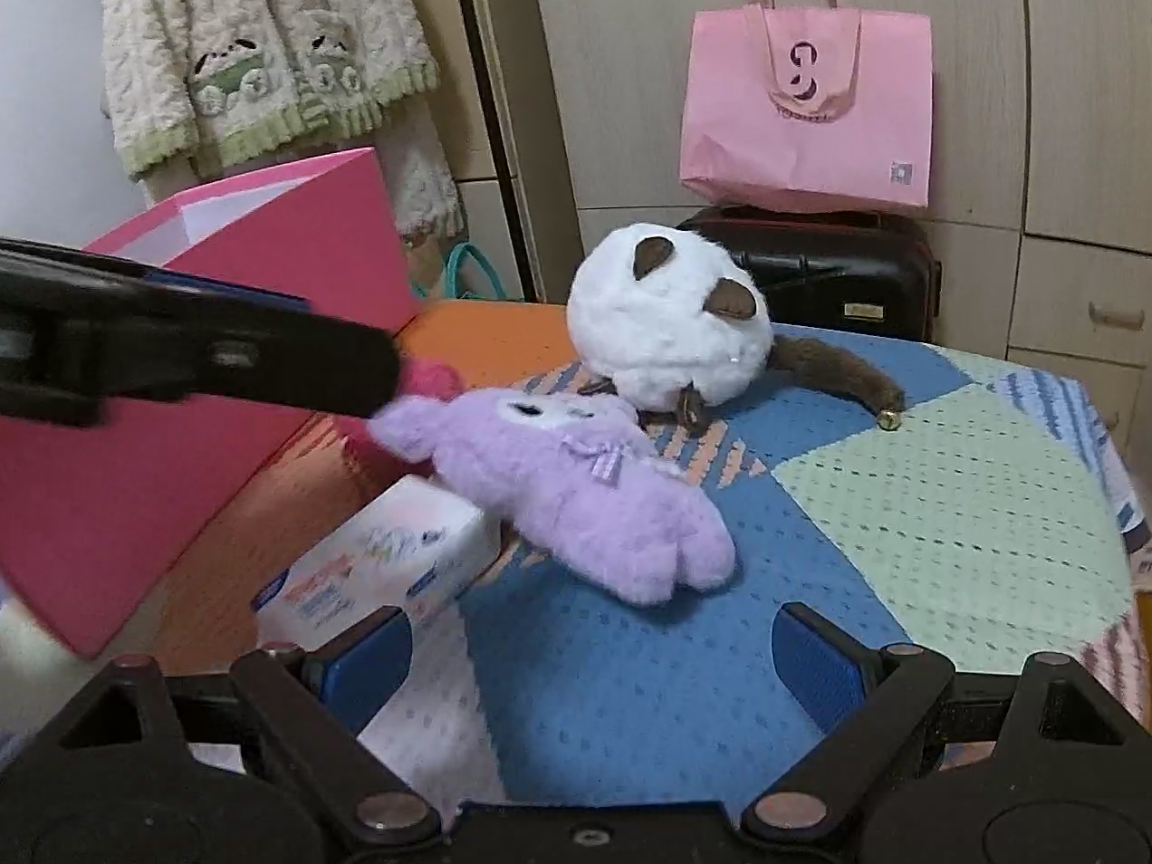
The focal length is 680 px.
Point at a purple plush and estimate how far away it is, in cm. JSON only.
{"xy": [593, 498], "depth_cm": 18.4}
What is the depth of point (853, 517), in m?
0.22
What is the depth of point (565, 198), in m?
1.18
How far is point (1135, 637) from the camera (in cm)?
15.9
